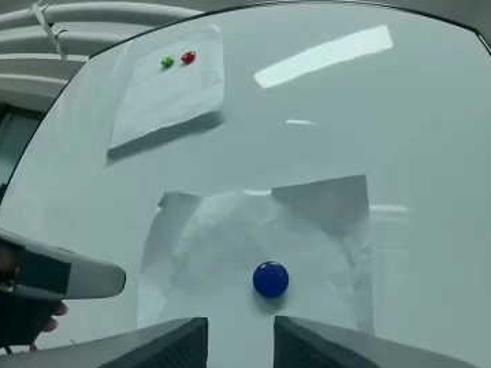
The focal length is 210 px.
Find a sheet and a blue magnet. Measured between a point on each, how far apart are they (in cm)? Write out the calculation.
Sheet: pixel (207, 244), depth ~ 19.3 cm
Blue magnet: pixel (270, 275), depth ~ 16.3 cm
Offset across the image ~ 6.0 cm
Depth offset = 19.3 - 16.3 = 3.0 cm
Straight-line distance = sqrt(offset across the image**2 + depth offset**2) = sqrt(6.0**2 + 3.0**2) = 6.7 cm
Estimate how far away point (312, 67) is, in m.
0.241
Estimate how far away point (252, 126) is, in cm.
23.1
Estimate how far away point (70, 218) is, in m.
0.271
